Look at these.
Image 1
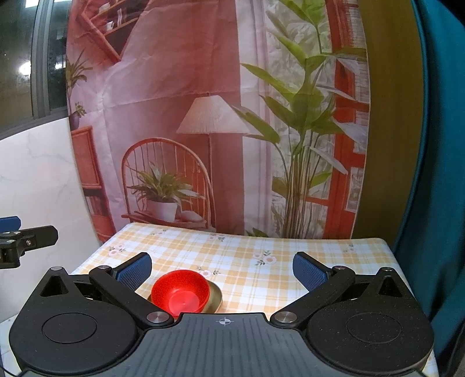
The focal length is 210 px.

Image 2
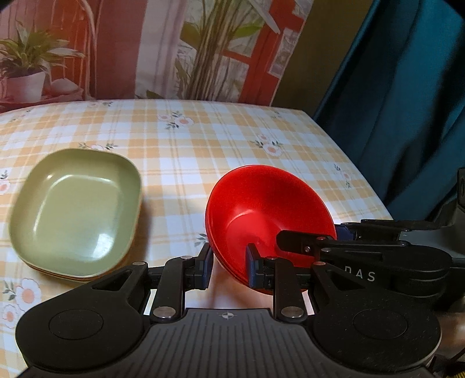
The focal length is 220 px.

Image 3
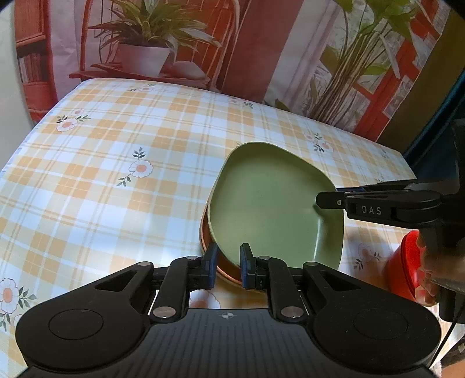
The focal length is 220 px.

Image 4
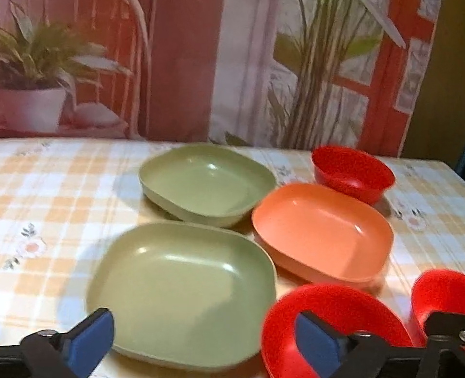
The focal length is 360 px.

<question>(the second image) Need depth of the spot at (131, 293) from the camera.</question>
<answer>6.7 centimetres.</answer>
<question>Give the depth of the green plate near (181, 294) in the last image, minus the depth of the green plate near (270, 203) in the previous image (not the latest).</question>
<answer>8.3 centimetres.</answer>
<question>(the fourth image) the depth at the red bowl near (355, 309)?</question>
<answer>26.5 centimetres.</answer>
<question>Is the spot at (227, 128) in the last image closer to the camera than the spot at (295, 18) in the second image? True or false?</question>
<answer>False.</answer>
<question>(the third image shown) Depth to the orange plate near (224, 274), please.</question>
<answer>16.5 centimetres.</answer>
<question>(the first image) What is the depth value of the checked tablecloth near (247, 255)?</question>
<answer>61.1 centimetres.</answer>
